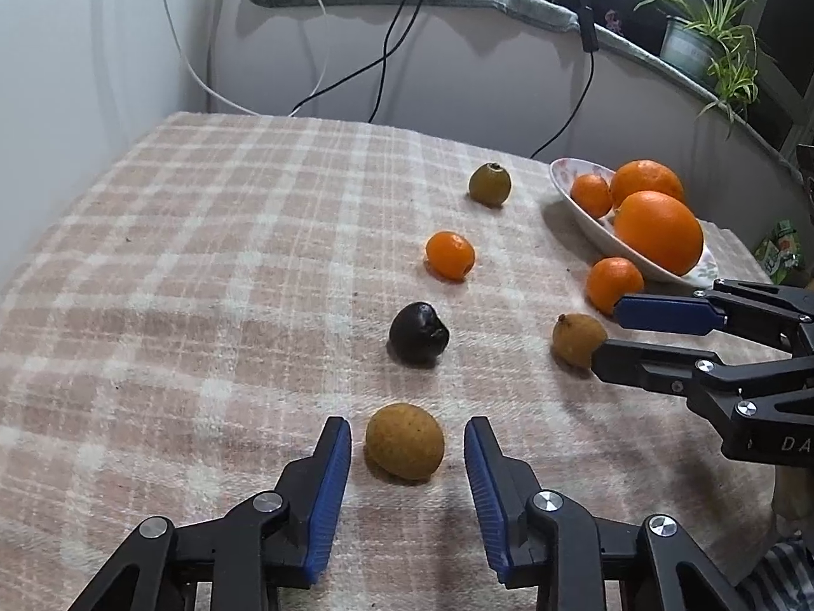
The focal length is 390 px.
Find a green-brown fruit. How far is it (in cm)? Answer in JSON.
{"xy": [489, 182], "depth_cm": 27.3}
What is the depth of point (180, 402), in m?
0.129
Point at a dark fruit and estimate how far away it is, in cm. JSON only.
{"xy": [419, 332], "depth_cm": 16.1}
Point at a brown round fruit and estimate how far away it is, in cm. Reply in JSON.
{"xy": [405, 440], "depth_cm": 12.2}
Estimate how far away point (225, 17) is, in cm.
34.3
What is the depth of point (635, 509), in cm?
13.7
